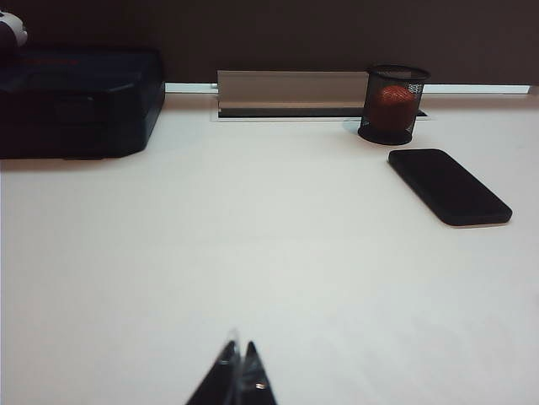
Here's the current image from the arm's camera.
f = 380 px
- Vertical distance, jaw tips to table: 14.4 centimeters.
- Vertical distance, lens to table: 22.7 centimeters.
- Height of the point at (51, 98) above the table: 8.1 centimeters.
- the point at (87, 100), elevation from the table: 7.9 centimeters.
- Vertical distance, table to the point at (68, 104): 7.4 centimeters.
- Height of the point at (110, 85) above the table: 9.0 centimeters.
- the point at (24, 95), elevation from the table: 8.4 centimeters.
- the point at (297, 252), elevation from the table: 0.0 centimeters.
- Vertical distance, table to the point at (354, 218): 0.0 centimeters.
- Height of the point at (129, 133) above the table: 3.1 centimeters.
